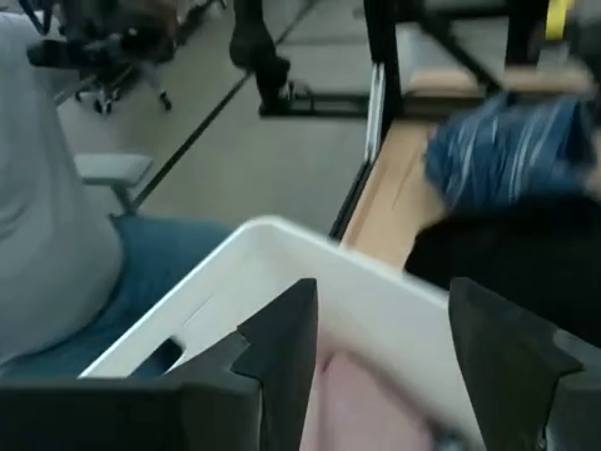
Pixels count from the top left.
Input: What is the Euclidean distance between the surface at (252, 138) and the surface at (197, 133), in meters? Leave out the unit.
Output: 0.43
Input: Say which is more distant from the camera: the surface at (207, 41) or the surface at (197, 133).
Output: surface at (207, 41)
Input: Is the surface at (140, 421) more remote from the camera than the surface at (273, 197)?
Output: No
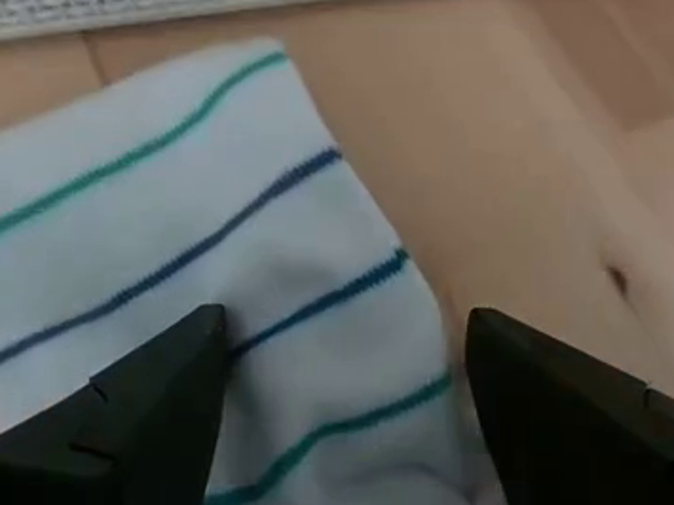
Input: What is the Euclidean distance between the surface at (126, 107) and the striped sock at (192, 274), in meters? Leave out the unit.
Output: 0.04
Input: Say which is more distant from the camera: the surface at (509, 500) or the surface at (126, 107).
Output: surface at (126, 107)
